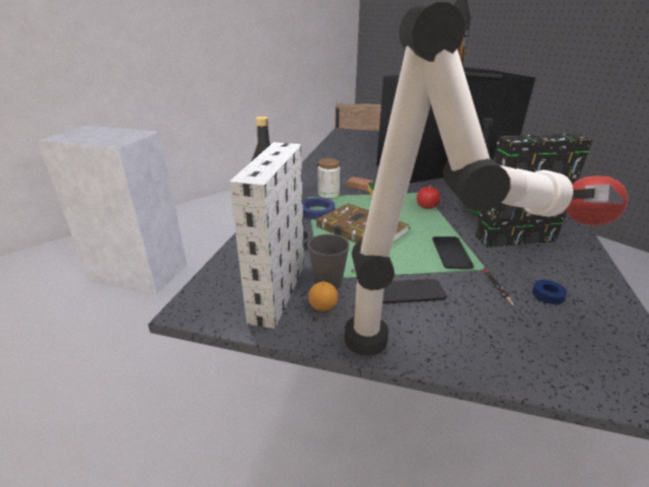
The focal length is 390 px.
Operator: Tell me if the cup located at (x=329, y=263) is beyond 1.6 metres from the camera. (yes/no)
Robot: no
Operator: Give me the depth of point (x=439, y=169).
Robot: About 1.45 metres from the camera.
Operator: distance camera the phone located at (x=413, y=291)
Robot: Roughly 0.86 metres.
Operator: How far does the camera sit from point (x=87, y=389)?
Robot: 1.76 metres, roughly.
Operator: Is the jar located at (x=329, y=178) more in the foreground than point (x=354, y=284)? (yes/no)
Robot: no
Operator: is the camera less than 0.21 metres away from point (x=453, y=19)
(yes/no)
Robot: no
